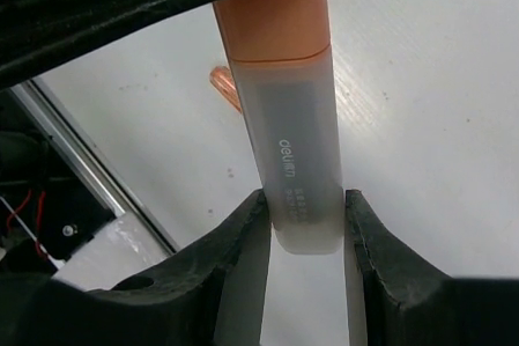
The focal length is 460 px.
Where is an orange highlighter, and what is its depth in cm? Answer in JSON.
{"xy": [274, 26], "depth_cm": 9.8}
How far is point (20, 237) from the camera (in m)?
0.43
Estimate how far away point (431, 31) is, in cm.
41.4
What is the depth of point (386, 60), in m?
0.42
